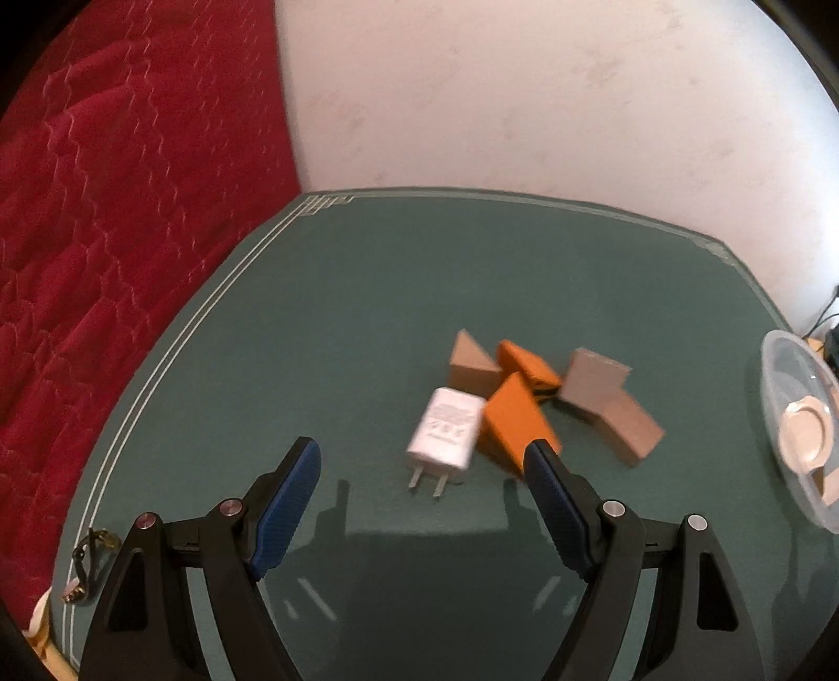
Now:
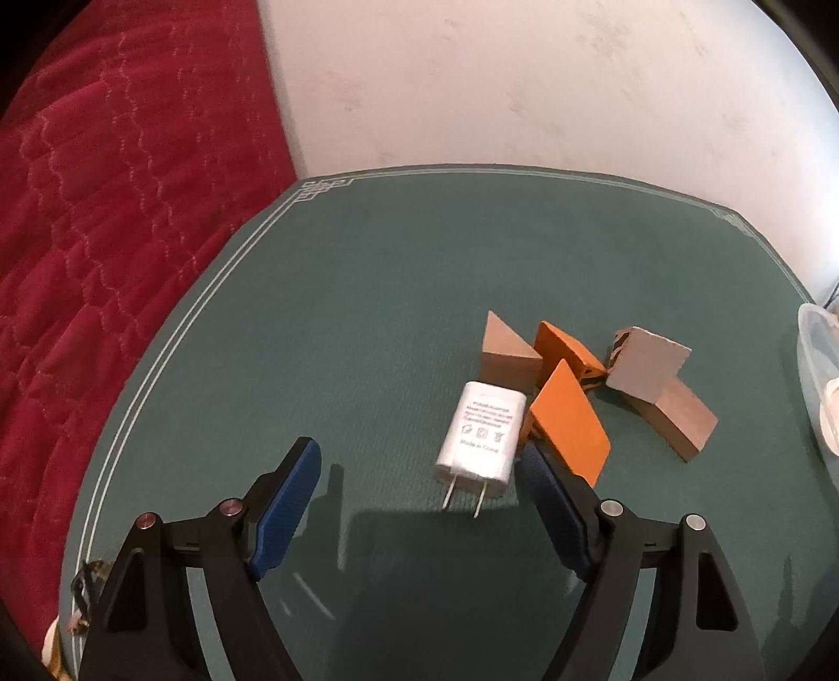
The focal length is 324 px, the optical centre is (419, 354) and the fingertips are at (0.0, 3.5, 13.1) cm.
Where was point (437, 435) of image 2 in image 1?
[409, 430]
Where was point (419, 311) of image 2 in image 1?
[402, 326]
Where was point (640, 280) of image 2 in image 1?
[608, 304]
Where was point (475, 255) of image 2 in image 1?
[456, 276]
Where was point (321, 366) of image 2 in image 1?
[313, 372]
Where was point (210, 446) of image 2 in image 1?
[212, 438]
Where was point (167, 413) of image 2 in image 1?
[171, 406]
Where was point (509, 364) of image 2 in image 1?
[473, 375]
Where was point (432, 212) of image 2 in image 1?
[421, 234]
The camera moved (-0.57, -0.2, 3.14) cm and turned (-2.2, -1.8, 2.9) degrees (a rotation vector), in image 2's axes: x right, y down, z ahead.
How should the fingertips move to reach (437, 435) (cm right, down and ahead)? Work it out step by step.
Same point in image 1: (409, 430)
Lens distortion: small
Without the rotation = (409, 430) rotated by (2.2, 1.8, -2.9) degrees = (423, 417)
Parallax in y = 417 - 435 = -18 px
Pixels from centre = 417 - 354 = 63 px
Depth = (focal length * move down - pixels from centre * move ahead) / parallax = (324 * (-0.2) - 63 * 3.14) / (-18) = (-64.8 - 197.82) / (-18) = -262.62 / (-18) = 14.6 cm
Right of the camera = (x - centre x) * depth / focal length = (437 - 419) * 14.6 / 324 = 0.8 cm
Down from the camera = (y - centre y) * depth / focal length = (435 - 354) * 14.6 / 324 = 3.6 cm
Offset = (right, down, depth) - fingertips = (0.8, 3.6, 14.6) - (0.0, 3.5, 13.1) = (0.8, 0.1, 1.5) cm
Between the fingers? maybe
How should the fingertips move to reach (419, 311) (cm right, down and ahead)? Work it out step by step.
Same point in image 1: (402, 326)
Lens distortion: small
Without the rotation = (402, 326) rotated by (2.2, 1.8, -2.9) degrees = (410, 314)
Parallax in x = 410 - 419 = -9 px, too small to triangulate
Estimated depth ~ 20.7 cm
Right of the camera = (x - centre x) * depth / focal length = (419 - 419) * 20.7 / 324 = 0.0 cm
Down from the camera = (y - centre y) * depth / focal length = (311 - 354) * 20.7 / 324 = -2.7 cm
Offset = (right, down, depth) - fingertips = (0.0, -2.7, 20.7) - (0.0, 3.5, 13.1) = (0.0, -6.2, 7.6) cm
Between the fingers? no
